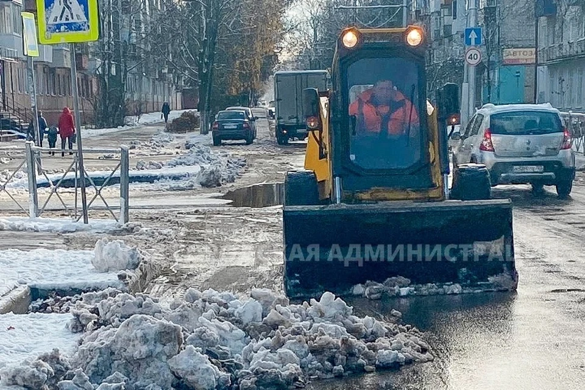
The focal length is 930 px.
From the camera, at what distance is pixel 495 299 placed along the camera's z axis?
8258 millimetres

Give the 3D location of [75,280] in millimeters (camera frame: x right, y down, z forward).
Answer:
(-2060, 812, 8836)

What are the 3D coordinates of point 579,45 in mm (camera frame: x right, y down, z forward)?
(15952, -8323, 51844)

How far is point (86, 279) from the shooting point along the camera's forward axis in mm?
8906

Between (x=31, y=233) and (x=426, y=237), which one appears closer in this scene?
(x=426, y=237)

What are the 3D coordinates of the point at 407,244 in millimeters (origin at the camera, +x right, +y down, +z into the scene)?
(1066, 458, 8602)

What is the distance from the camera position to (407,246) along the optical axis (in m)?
8.60

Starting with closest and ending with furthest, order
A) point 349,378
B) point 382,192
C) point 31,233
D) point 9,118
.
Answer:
point 349,378, point 382,192, point 31,233, point 9,118

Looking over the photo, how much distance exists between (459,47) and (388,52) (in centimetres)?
5604

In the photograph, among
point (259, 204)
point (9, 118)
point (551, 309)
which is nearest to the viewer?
point (551, 309)

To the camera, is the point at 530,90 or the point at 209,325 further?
the point at 530,90

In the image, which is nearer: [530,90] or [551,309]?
[551,309]

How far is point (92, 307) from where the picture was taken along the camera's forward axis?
732cm

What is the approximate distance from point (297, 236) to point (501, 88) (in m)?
56.6

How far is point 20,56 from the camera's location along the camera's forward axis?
51.5 meters

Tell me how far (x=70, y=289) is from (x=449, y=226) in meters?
3.58

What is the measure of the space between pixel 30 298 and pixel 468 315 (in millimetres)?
3964

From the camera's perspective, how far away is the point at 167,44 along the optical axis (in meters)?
55.3

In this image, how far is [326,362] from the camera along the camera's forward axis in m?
6.19

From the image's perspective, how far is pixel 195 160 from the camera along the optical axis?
25359 millimetres

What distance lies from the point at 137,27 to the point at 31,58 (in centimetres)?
5122

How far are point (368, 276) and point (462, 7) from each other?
52.1 meters

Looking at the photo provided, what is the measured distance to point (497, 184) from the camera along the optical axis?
16719mm
